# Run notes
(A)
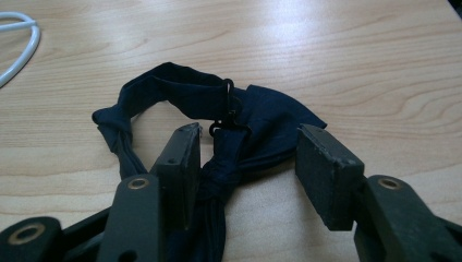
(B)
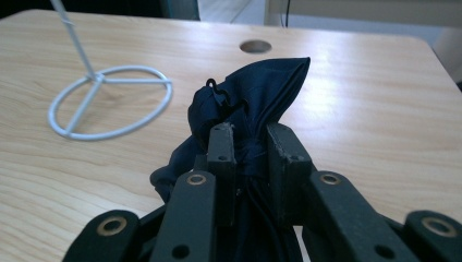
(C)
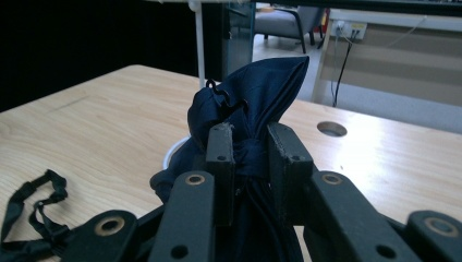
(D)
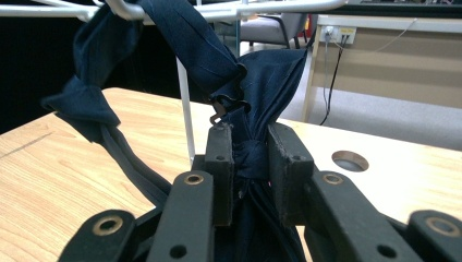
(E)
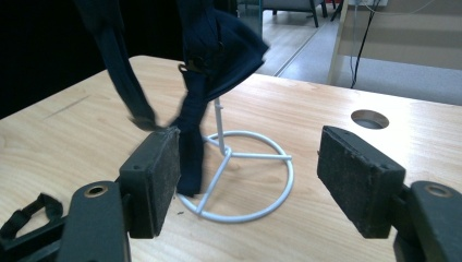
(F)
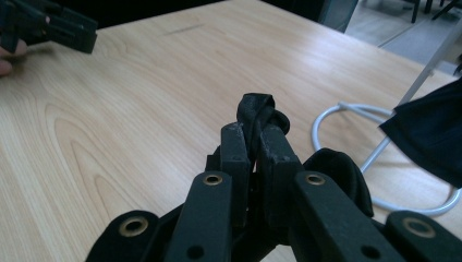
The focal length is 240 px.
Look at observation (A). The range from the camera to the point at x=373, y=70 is 140 millimeters.
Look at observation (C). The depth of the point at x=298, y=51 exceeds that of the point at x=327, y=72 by 1688 millimeters.
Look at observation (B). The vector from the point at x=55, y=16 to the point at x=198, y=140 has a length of 577 millimeters.
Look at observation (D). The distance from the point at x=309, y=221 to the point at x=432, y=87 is 1503 millimeters.
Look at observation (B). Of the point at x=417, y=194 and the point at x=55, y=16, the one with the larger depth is the point at x=55, y=16.
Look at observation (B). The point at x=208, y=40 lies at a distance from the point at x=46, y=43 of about 282 millimeters.
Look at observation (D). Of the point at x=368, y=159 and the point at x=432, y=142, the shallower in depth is the point at x=368, y=159.
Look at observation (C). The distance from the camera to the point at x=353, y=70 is 1337 millimeters.
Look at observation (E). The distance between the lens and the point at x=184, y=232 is 221 millimeters.
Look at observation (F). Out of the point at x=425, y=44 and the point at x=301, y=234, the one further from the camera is the point at x=425, y=44.
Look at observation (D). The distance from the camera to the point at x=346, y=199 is 63 millimeters.
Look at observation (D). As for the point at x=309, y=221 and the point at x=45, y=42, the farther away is the point at x=45, y=42.
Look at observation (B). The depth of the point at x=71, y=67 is 340 millimeters.
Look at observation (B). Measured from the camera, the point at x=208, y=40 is 388 millimeters away.
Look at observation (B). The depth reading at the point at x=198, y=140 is 121 millimeters.
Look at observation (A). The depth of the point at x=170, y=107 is 148 millimeters.
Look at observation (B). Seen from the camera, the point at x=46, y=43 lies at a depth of 404 millimeters.
